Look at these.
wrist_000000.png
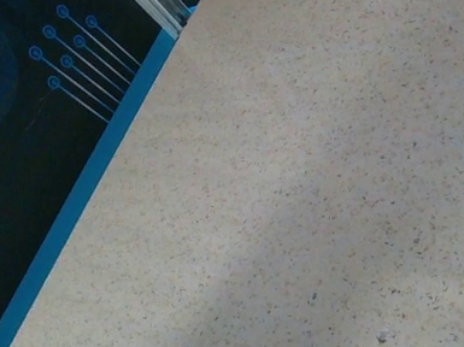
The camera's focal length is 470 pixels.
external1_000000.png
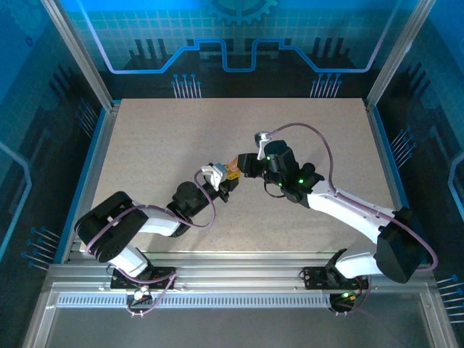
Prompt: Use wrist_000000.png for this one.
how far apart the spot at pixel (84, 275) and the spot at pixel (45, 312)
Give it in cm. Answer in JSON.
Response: {"value_cm": 7.2}

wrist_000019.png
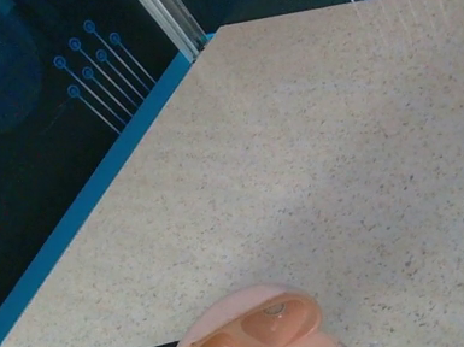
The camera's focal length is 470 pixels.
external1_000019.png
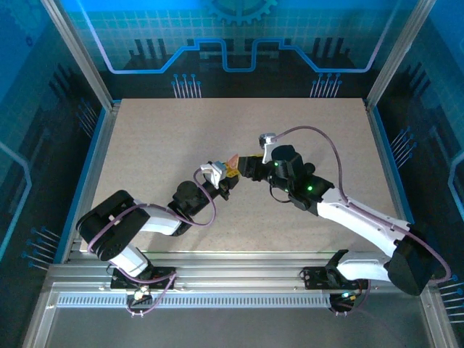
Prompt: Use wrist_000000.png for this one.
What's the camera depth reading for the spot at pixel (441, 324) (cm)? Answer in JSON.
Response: {"value_cm": 27.7}

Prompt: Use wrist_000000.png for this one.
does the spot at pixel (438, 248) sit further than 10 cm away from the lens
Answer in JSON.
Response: {"value": true}

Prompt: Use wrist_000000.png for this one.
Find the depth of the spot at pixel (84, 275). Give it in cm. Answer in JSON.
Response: {"value_cm": 56.0}

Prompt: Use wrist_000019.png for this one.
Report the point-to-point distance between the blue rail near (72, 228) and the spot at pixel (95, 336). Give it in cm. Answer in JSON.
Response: {"value_cm": 23.4}

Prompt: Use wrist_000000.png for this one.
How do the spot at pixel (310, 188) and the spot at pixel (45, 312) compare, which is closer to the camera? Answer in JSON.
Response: {"value": "spot at pixel (310, 188)"}

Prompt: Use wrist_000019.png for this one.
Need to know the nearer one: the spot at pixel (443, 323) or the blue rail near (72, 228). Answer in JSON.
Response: {"value": "spot at pixel (443, 323)"}

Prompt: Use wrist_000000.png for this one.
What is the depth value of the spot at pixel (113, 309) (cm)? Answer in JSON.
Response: {"value_cm": 49.1}

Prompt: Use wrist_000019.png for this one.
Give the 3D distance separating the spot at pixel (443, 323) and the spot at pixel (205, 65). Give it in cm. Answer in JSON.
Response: {"value_cm": 55.6}

